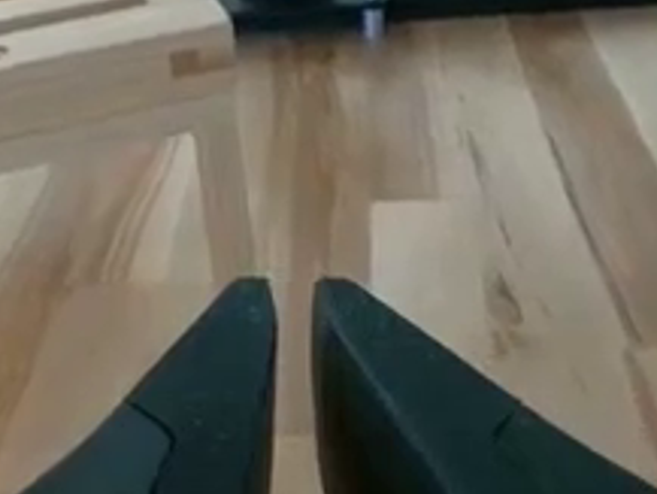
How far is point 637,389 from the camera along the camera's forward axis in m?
0.35

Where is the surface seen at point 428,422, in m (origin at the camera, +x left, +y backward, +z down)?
(-0.007, -0.074, 0.013)

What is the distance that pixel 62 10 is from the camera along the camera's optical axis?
0.24 meters

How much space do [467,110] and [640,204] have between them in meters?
0.11

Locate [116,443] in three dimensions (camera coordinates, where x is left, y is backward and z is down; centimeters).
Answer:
(1.5, -6.7, 1.3)

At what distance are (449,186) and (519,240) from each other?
4.9cm

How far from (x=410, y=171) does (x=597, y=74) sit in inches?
5.34

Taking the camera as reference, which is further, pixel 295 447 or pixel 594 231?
pixel 594 231

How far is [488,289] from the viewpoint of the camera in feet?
1.32

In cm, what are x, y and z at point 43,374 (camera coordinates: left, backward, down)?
(11.0, -37.3, 4.9)

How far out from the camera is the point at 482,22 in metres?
0.60

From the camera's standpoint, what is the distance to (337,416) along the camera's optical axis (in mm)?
92

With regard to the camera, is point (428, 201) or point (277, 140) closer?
point (428, 201)

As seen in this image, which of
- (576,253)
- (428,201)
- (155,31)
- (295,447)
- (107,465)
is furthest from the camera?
(428,201)

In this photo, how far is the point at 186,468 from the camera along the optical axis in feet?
0.21

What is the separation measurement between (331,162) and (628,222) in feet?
0.46

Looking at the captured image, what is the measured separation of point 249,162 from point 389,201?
0.08 meters

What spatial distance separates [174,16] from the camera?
22.7 cm

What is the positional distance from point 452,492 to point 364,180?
0.41 metres

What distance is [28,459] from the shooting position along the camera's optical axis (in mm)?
339

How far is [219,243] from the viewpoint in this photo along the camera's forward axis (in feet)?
0.86

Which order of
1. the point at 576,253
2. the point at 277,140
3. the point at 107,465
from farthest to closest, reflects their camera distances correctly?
the point at 277,140 → the point at 576,253 → the point at 107,465
